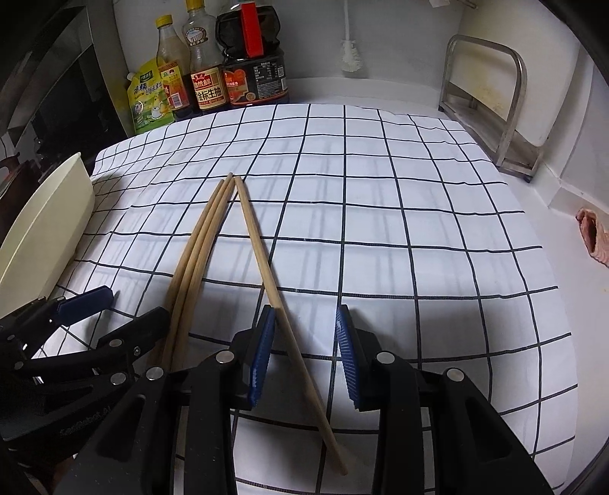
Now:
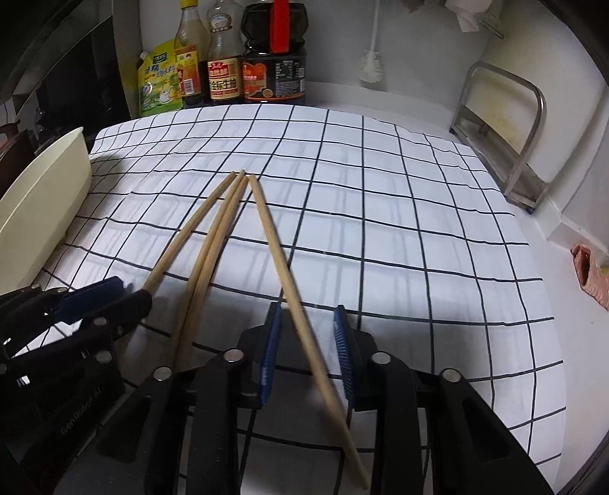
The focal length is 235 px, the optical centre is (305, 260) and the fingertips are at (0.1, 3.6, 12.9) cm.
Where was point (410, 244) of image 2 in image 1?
[393, 223]
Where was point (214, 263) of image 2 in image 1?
[206, 260]
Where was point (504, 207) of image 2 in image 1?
[495, 176]
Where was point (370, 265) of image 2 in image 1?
[351, 247]
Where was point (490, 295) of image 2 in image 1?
[483, 267]
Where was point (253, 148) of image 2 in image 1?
[239, 151]
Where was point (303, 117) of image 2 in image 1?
[285, 115]
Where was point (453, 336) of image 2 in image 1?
[443, 312]
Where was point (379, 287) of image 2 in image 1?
[361, 268]
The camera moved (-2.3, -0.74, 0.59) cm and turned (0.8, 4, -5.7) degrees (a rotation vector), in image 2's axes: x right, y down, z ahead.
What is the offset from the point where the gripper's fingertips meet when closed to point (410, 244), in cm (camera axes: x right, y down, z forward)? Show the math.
In image 1: (393, 223)
Lens distortion: too large to triangulate
Depth by eye ≈ 16.5 cm
Right of the camera ≈ 7.9 cm
Down from the camera ≈ -1.2 cm
From the fingertips = (right, down, depth) - fingertips = (7.9, -1.2, 16.5) - (0.1, 3.6, 12.9) = (7.8, -4.8, 3.6) cm
Would the fingertips close on that exact spot? no
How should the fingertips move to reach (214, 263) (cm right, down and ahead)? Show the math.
In image 1: (206, 260)
Lens distortion: too large to triangulate
Depth by eye ≈ 14.7 cm
Right of the camera ≈ -6.0 cm
Down from the camera ≈ 0.2 cm
From the fingertips = (right, down, depth) - fingertips = (-6.0, 0.2, 14.7) - (0.1, 3.6, 12.9) = (-6.1, -3.4, 1.8) cm
Would the fingertips close on that exact spot? no
